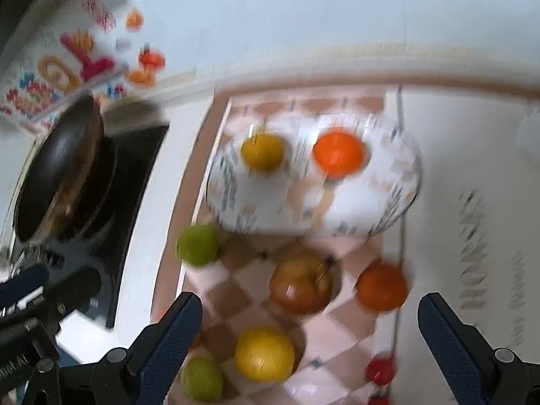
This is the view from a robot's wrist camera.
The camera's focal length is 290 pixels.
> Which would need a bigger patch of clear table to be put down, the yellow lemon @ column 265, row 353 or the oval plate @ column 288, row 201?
the oval plate
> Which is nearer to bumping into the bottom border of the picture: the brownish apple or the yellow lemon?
the yellow lemon
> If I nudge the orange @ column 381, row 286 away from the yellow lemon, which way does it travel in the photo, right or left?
right
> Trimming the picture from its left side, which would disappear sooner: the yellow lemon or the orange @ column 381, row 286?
the yellow lemon
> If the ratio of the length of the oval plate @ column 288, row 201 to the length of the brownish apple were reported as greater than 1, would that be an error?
no
